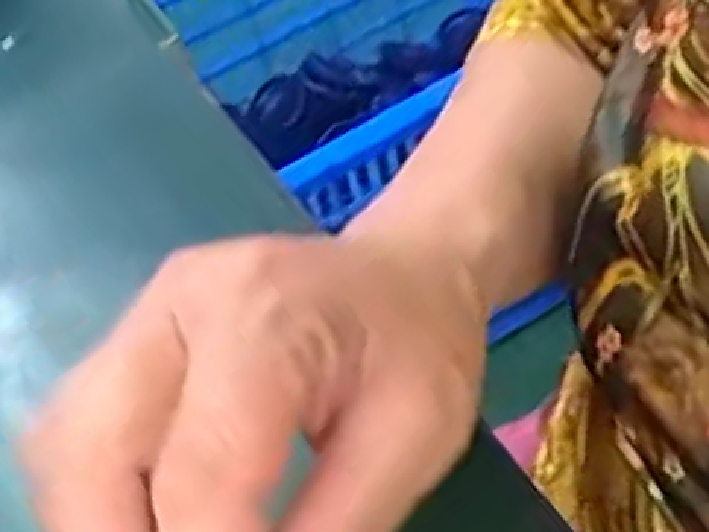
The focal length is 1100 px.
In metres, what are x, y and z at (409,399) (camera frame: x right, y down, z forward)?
(0.011, 0.027, 0.220)

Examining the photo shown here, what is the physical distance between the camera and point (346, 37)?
135.4 centimetres

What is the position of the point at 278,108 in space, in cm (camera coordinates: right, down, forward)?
(-9.0, -18.9, 134.3)

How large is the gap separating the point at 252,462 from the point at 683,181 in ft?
0.376

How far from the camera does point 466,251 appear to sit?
0.889ft

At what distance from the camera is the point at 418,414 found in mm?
220

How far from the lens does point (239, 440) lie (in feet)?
0.660

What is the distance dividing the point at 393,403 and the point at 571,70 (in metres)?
0.200

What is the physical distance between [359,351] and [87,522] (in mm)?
60

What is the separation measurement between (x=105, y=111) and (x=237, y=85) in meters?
0.897

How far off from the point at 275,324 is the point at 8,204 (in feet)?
0.695

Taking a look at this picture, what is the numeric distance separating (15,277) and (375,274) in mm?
189

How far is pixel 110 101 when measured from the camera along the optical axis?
421mm

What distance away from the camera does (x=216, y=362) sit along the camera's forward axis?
20.8 cm

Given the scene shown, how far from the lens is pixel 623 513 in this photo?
13.08 inches

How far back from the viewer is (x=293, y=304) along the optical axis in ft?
0.691

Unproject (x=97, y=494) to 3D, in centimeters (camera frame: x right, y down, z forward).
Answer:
(-4.7, 4.2, 20.4)

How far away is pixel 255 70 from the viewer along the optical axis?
130.8cm
